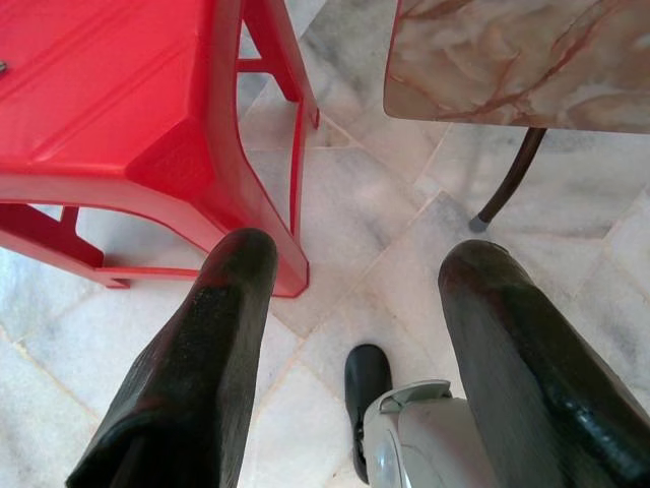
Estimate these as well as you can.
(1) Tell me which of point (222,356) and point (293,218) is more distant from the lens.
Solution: point (293,218)
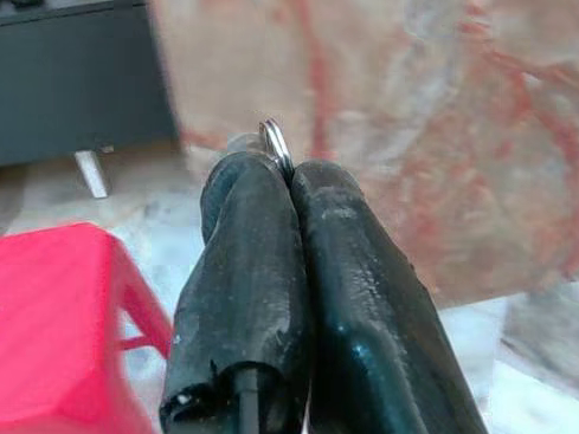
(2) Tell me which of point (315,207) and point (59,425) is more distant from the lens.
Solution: point (59,425)
